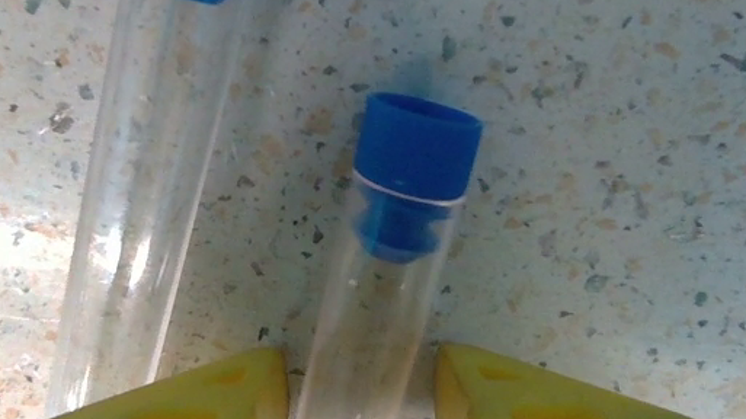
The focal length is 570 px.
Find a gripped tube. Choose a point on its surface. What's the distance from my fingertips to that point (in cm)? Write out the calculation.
Where the fingertips would meet: pixel (359, 373), depth ≈ 9.3 cm
Gripped tube: pixel (387, 288), depth ≈ 8.8 cm
Ahead = object depth - fingertip depth = 8.8 - 9.3 = -0.5 cm
Right of the fingertips ≈ 0.4 cm
Down from the fingertips ≈ -1.5 cm
Straight-line distance = √(ahead² + right² + down²) = √((-0.5)² + 0.4² + (-1.5)²) = 1.6 cm
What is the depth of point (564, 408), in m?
0.070
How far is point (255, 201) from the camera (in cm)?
8.4
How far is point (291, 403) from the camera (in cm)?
9.5
